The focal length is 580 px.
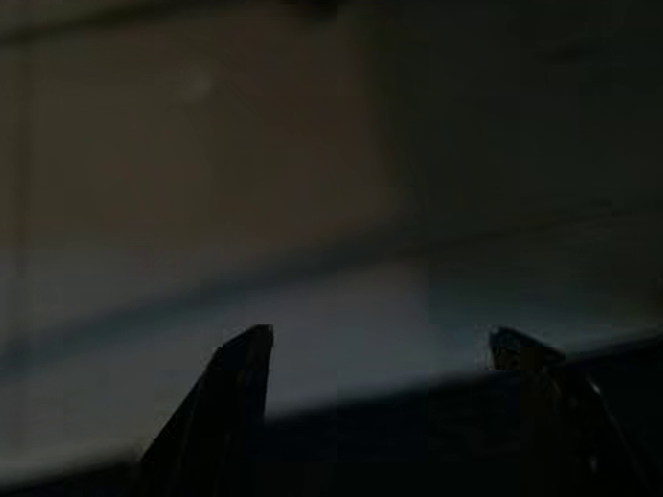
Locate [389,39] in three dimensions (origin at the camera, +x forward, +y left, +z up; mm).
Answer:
(848, -85, 304)

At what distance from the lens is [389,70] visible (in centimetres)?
83.5

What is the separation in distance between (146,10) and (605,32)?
68.0cm

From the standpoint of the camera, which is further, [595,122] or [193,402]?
[595,122]

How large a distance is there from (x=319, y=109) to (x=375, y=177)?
0.419ft

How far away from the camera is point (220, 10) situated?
34.91 inches

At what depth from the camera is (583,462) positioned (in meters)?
0.077

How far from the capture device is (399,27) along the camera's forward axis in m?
0.852

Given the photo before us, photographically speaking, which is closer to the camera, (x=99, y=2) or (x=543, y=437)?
(x=543, y=437)

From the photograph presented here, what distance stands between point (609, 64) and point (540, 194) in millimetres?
214

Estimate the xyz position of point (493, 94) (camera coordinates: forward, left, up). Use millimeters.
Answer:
(817, -229, 216)

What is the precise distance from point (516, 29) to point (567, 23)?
73 mm

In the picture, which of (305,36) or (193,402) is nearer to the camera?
(193,402)

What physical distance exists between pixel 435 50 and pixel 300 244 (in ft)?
1.131

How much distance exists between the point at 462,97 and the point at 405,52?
108 millimetres

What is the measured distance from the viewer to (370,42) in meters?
0.849

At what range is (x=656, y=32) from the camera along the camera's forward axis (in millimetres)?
807

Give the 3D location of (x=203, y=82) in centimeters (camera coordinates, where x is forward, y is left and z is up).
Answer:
(84.4, 18.4, 24.0)

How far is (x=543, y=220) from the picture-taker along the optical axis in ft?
2.529

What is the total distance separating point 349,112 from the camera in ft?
2.696

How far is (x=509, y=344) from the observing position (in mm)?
107
